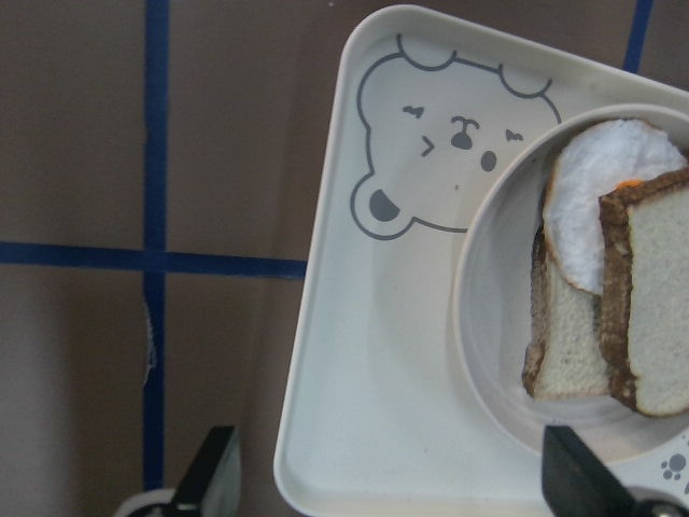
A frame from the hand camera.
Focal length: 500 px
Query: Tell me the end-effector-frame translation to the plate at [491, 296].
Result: 2.6 inches right, 0.9 inches up and 4.8 inches forward.
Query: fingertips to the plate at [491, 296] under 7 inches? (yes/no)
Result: Yes.
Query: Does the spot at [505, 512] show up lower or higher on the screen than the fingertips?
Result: Lower.
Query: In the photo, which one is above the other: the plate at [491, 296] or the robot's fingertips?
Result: The plate at [491, 296].
